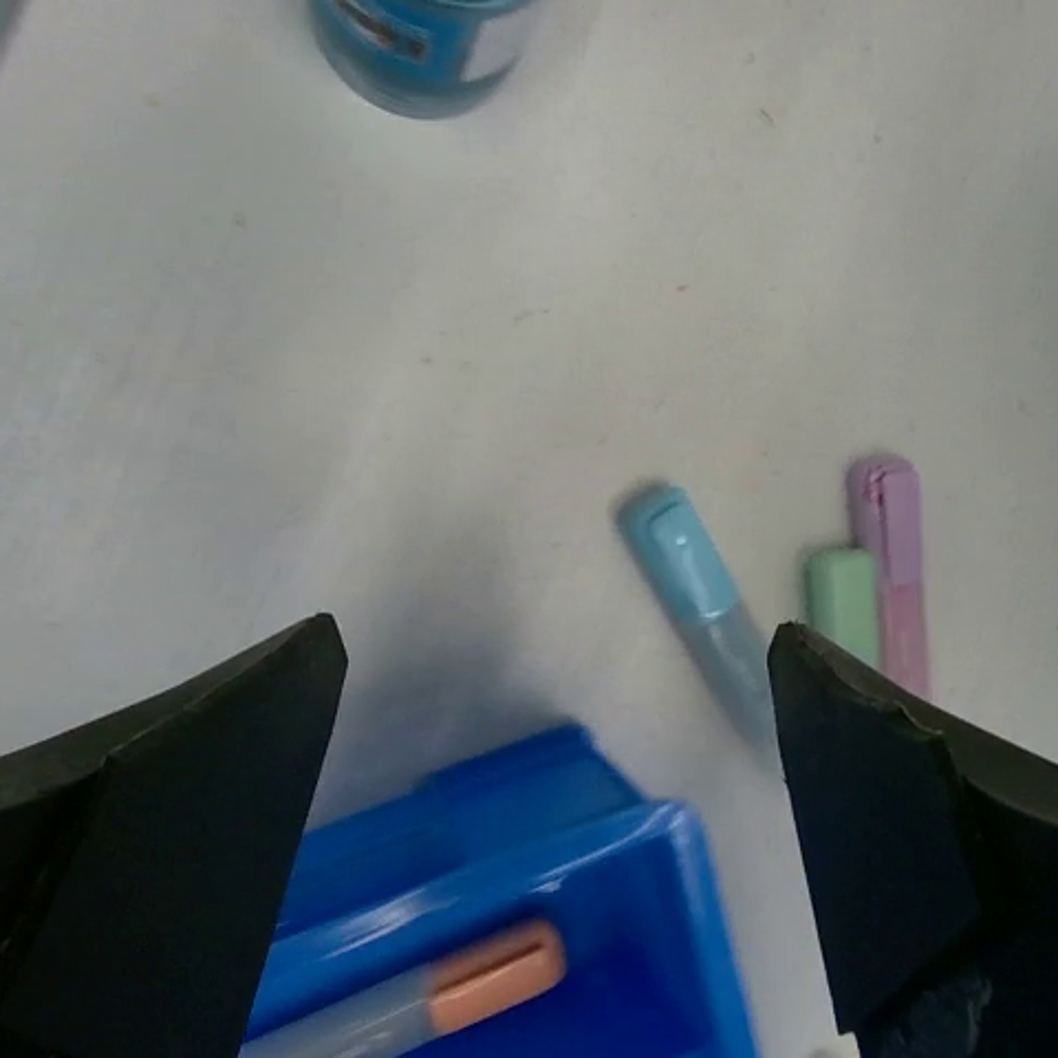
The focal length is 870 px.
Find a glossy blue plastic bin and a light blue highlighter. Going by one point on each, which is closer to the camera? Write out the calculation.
Glossy blue plastic bin: at (527, 832), depth ≈ 21.8 cm
Light blue highlighter: at (660, 523), depth ≈ 27.6 cm
Depths: 21.8 < 27.6
Closer: glossy blue plastic bin
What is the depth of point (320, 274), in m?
0.25
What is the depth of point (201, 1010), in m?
0.10
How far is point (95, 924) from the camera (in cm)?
7.5
